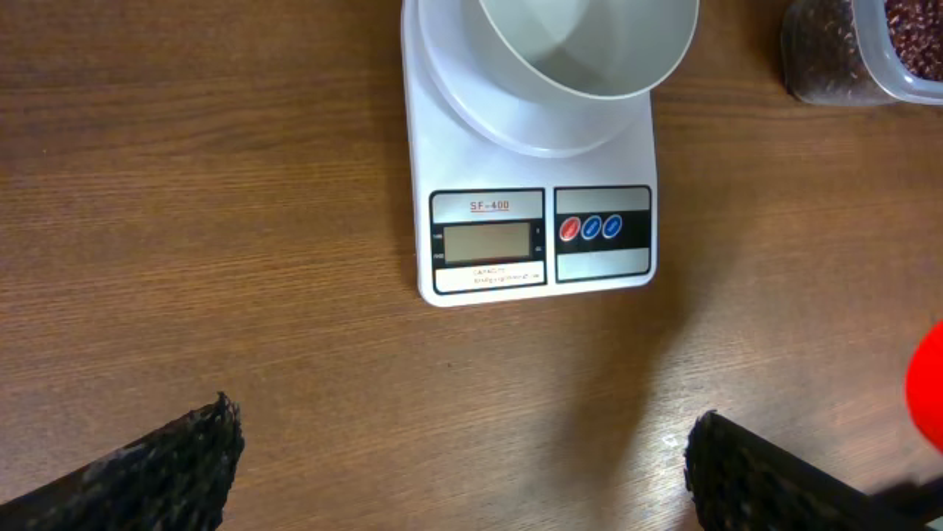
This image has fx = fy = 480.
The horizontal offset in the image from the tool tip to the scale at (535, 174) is 0.04 m to the right.
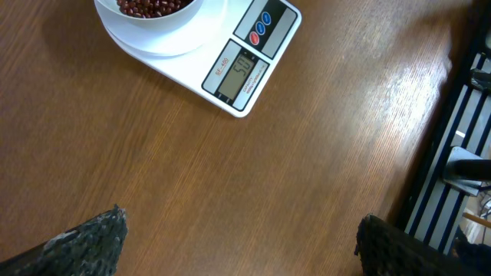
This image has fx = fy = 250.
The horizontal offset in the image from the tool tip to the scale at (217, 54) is 0.03 m to the left.
